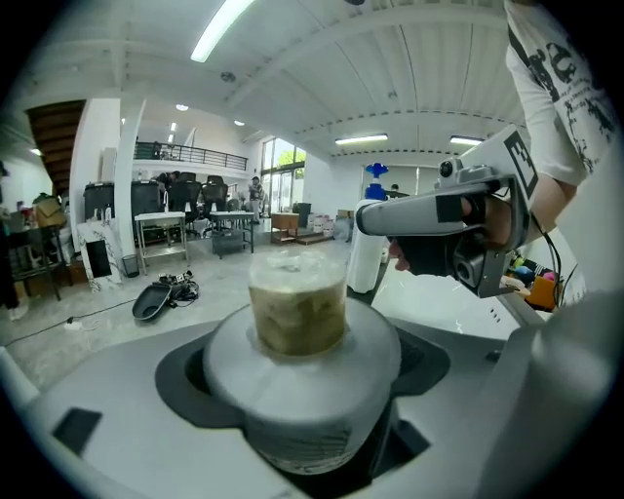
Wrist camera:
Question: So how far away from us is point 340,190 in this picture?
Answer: 213 in

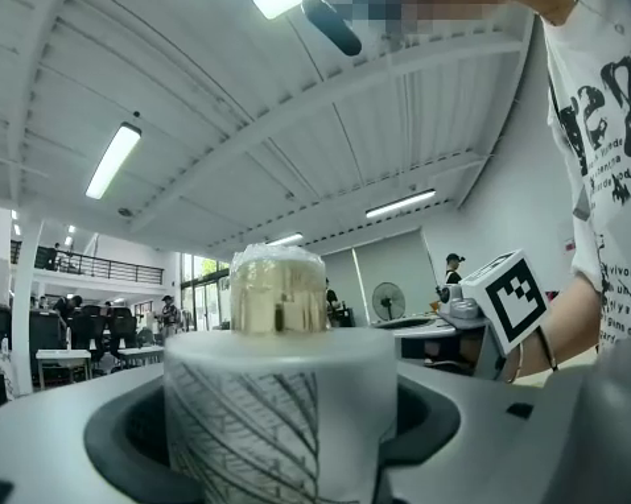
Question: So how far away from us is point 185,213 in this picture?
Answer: 118 in

